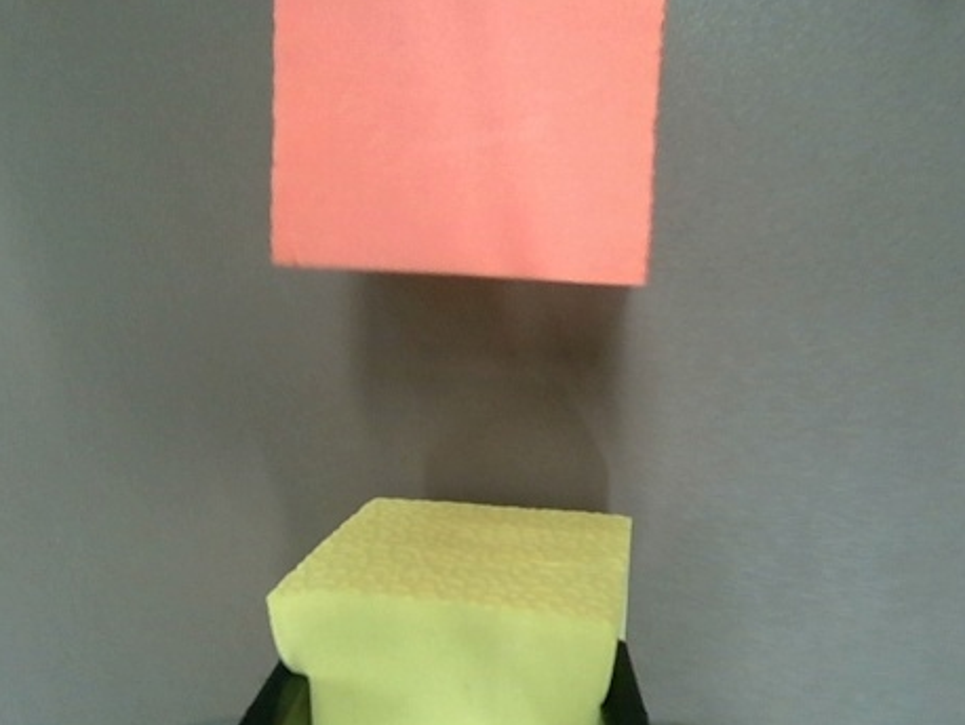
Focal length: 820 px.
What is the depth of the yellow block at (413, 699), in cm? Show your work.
True size: about 4.8 cm
Opposite edges: (312, 699), (601, 699)
Size in the image = 601 - 312 = 289 px
Depth = focal length * true size / size in the image = 820 * 4.8 / 289 = 13.6 cm
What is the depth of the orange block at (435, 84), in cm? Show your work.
True size: about 6.0 cm
Opposite edges: (275, 83), (657, 86)
Size in the image = sqrt((657 - 275)^2 + (86 - 83)^2) = 382 px
Depth = focal length * true size / size in the image = 820 * 6.0 / 382 = 12.9 cm
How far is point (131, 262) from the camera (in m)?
0.200
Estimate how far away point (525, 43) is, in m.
0.125
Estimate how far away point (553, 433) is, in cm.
19.5
